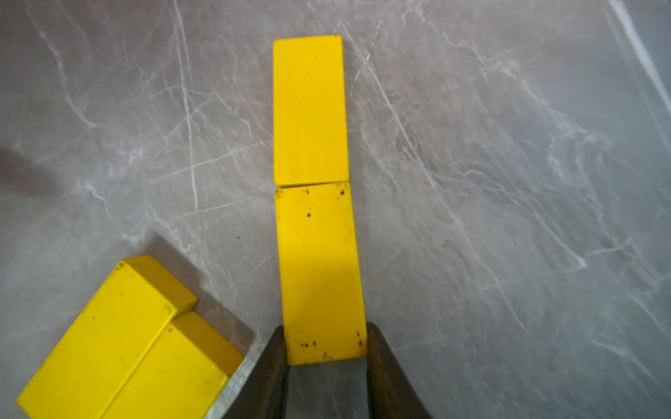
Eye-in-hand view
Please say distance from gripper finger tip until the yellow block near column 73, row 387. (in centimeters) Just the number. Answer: 10
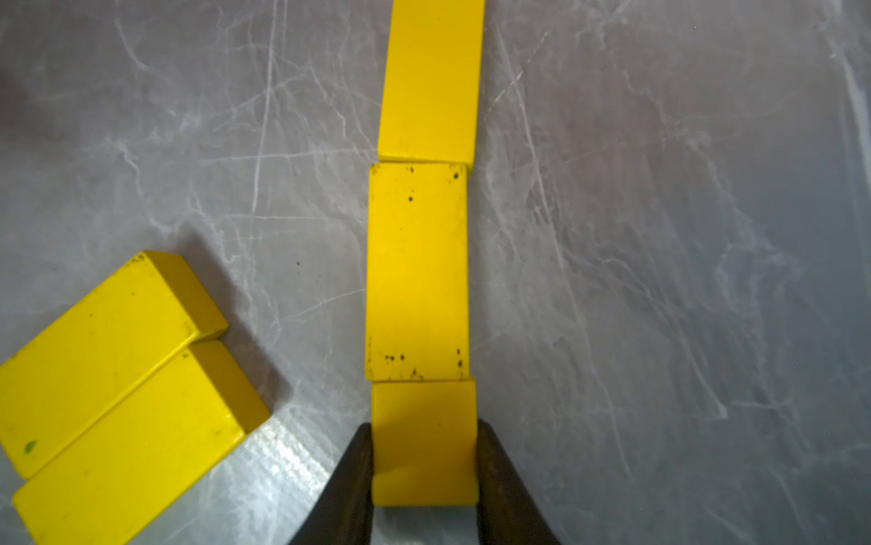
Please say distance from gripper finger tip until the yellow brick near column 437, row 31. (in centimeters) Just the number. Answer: 13
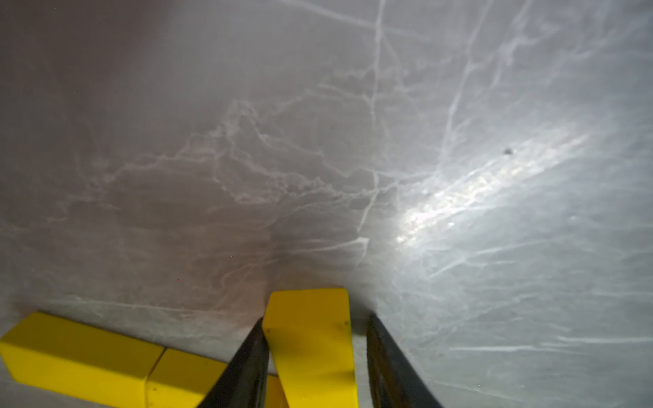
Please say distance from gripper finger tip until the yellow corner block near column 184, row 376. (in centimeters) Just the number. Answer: 7
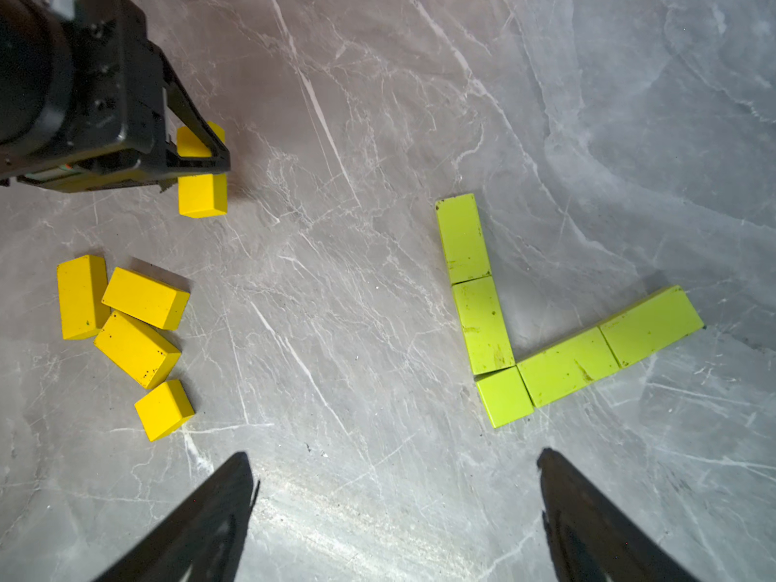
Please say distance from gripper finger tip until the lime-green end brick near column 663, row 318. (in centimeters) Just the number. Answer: 22
